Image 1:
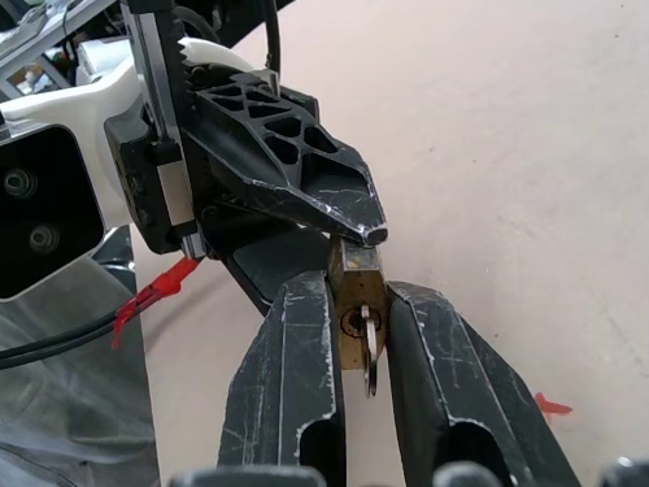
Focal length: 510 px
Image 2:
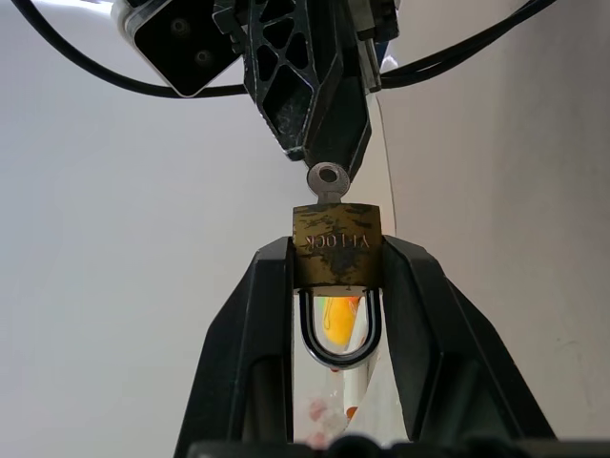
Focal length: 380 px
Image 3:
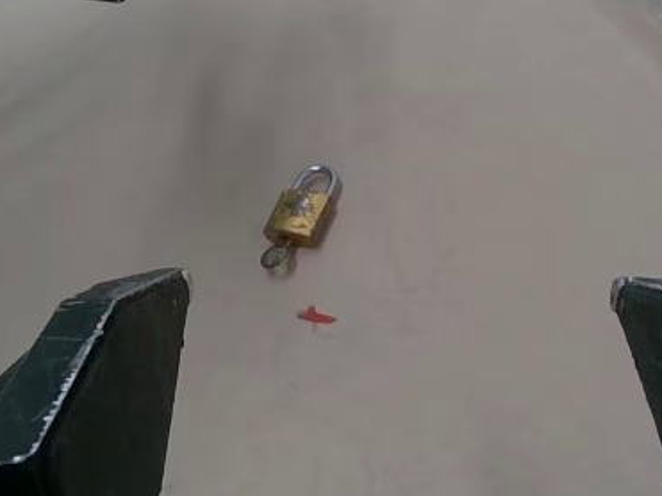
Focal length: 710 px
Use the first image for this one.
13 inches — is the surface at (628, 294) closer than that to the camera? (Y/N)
Y
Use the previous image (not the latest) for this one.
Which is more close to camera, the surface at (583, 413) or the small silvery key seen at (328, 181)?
the small silvery key seen at (328, 181)
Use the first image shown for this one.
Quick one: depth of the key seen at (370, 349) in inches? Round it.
4 inches
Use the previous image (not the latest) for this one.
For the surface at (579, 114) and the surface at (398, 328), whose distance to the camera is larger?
the surface at (579, 114)
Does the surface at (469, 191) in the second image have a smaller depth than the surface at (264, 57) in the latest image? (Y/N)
Y
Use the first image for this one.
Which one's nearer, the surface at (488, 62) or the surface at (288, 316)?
the surface at (288, 316)
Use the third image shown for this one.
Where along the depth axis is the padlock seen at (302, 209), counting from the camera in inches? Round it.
11 inches
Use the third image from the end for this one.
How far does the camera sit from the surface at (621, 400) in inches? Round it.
7 inches
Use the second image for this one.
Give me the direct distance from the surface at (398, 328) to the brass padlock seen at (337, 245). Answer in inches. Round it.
1 inch
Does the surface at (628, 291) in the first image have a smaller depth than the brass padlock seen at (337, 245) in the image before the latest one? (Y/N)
N
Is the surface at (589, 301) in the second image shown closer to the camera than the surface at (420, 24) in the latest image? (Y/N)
Y
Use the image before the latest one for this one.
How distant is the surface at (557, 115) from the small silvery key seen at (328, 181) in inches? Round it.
7 inches
